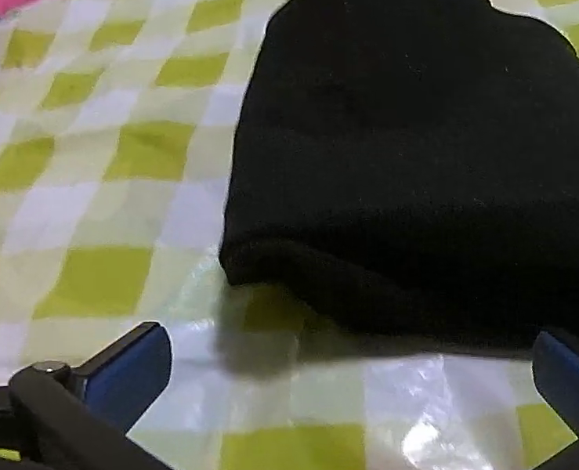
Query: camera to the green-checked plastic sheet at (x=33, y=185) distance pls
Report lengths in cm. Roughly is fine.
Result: Its depth is about 37 centimetres.
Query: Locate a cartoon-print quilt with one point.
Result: I can't tell, because I don't see any cartoon-print quilt.
